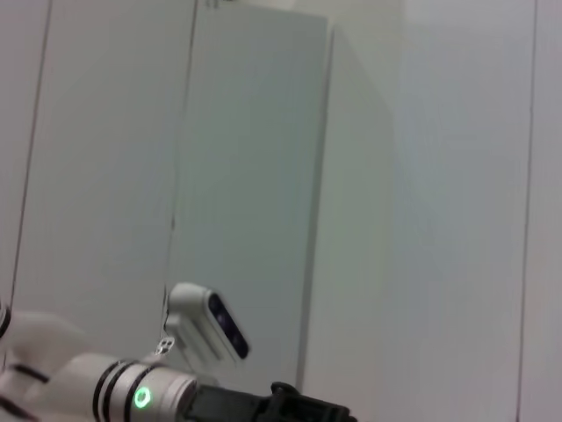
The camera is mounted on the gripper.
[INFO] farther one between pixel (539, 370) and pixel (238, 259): Pixel (238, 259).
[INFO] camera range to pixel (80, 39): 1.36 metres.
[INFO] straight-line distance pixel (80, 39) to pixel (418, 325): 1.09 metres.
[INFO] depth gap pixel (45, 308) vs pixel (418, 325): 0.50 metres.
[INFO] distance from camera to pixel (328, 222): 1.26 metres.
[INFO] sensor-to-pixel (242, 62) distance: 1.40 metres.
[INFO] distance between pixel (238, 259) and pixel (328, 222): 0.27 metres.
